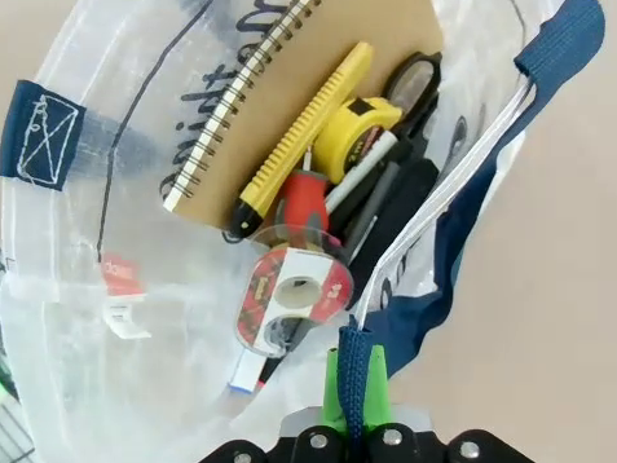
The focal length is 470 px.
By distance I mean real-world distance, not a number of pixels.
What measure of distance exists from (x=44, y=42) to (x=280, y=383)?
40.7 cm

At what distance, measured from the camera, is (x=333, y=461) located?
9.5 centimetres

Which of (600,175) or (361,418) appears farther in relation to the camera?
(600,175)

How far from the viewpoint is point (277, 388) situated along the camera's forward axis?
364 millimetres

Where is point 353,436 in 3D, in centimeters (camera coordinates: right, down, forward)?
(1.2, 5.1, 11.0)

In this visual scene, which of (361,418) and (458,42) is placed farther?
(458,42)

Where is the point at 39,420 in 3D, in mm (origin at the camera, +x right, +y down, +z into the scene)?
(-159, 112, 233)

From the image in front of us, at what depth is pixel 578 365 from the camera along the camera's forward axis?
13.92 inches

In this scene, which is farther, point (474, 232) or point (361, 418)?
point (474, 232)

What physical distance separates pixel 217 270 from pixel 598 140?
0.357 metres

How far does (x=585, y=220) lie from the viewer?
36.6 cm

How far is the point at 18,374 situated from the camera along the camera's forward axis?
0.732ft

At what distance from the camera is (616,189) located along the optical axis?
0.367 metres

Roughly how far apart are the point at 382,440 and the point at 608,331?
36.0 centimetres

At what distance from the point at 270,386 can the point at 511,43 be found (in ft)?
1.207

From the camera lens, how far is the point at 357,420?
0.112 meters

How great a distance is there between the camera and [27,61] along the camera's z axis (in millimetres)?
404
